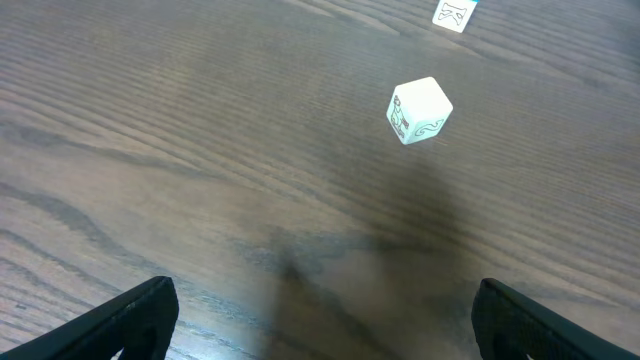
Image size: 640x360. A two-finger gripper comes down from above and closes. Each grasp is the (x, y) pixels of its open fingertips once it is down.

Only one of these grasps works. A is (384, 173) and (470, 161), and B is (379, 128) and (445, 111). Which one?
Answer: B

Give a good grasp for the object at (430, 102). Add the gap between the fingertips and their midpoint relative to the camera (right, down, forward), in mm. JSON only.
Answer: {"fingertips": [[371, 123], [452, 116]], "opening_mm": 61, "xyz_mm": [64, -43, 231]}

